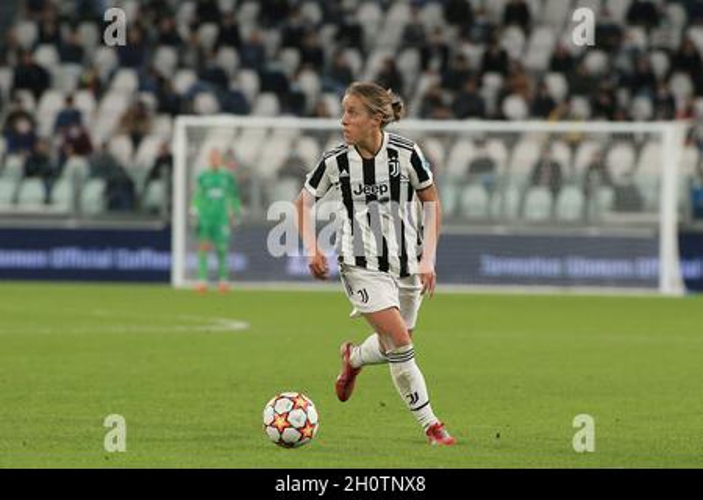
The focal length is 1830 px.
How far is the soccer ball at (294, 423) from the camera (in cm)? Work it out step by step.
Edge pixels: (262, 419), (319, 419)
Physical size ≈ 30.4 cm
Size in the image = 319 - 262 = 57 px
Depth = focal length × physical size / size in the image = 1830 × 30.4 / 57 = 976.0 cm
